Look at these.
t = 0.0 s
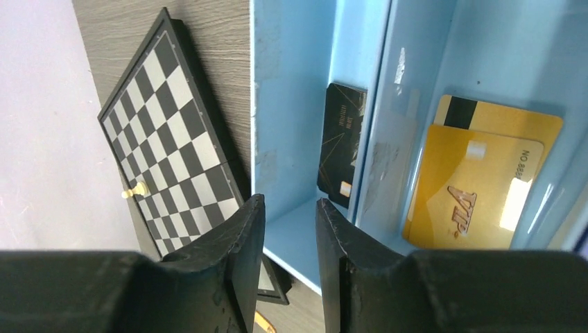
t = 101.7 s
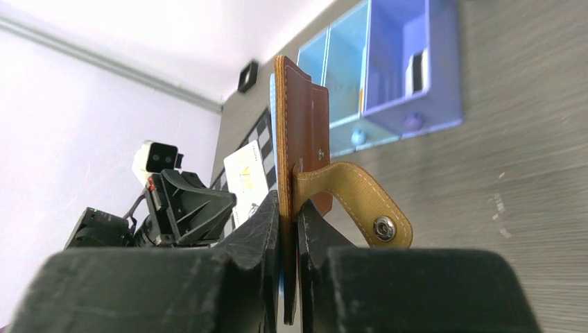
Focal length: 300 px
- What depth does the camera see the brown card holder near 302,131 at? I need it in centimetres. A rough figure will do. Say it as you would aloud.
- Thirteen centimetres
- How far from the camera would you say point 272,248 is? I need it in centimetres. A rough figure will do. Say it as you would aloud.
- Eight centimetres
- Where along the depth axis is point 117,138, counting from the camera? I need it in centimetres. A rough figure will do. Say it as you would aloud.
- Eighty-one centimetres
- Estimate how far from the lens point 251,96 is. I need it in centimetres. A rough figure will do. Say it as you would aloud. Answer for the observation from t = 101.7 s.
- Seventy-nine centimetres
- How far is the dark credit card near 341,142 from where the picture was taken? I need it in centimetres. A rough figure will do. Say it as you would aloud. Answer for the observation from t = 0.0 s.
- Twenty-two centimetres
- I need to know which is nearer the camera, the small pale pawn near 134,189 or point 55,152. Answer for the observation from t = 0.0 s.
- The small pale pawn near 134,189
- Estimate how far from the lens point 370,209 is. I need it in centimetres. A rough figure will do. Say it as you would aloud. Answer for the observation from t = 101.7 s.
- Thirteen centimetres
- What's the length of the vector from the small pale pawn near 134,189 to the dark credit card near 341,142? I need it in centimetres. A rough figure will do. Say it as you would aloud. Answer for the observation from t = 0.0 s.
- Thirty-seven centimetres
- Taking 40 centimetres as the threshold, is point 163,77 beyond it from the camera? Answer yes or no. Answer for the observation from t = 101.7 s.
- Yes
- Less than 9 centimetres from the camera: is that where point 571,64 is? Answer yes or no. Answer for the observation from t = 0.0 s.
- No
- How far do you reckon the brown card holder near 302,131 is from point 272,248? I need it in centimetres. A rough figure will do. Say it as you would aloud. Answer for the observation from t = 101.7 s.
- Six centimetres
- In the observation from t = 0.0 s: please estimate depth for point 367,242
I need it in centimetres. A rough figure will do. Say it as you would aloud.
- Nine centimetres
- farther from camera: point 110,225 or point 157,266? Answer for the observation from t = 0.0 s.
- Point 110,225
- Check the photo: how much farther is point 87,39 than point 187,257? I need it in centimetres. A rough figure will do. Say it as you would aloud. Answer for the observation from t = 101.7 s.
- Seventy-four centimetres
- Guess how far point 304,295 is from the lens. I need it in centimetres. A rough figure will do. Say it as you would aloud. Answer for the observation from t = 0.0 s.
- Thirty-two centimetres
